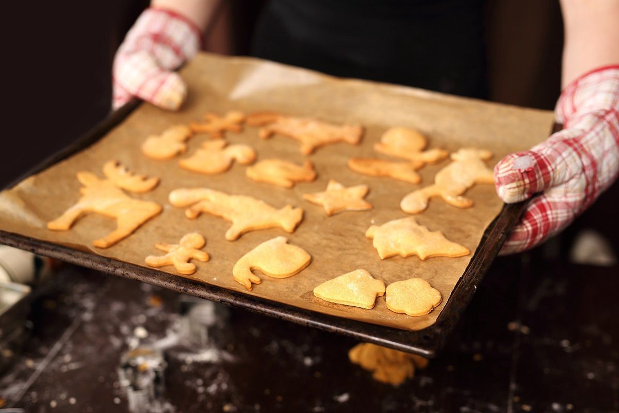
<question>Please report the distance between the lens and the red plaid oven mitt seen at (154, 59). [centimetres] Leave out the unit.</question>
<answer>103.2</answer>
